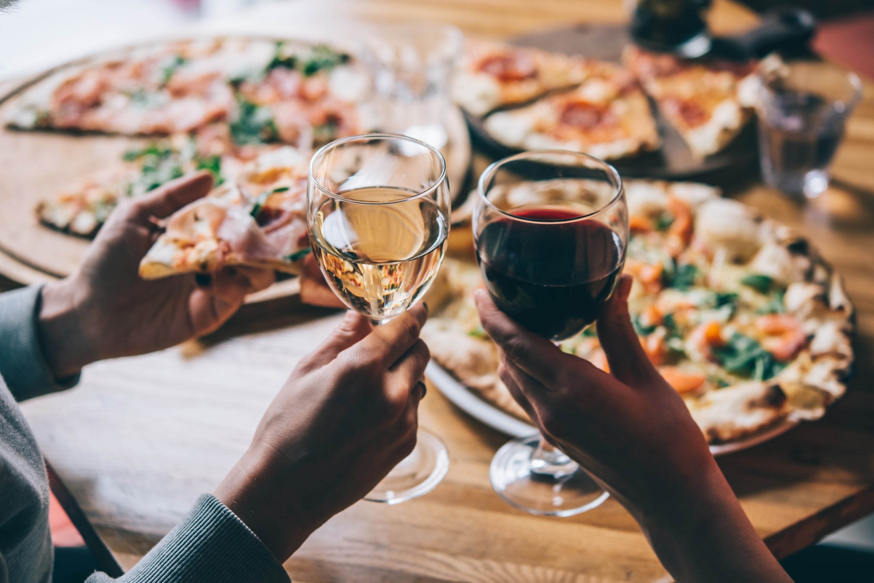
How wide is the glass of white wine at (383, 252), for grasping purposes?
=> Approximately 6.4 cm.
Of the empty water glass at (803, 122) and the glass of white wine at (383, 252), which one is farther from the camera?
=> The empty water glass.
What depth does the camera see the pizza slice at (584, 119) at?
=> Approximately 94.8 cm.
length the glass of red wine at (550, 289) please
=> Approximately 18.6 cm.
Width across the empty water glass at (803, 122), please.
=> Approximately 6.7 cm.
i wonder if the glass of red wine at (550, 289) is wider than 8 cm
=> No.
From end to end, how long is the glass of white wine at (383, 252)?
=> Approximately 17.9 cm.
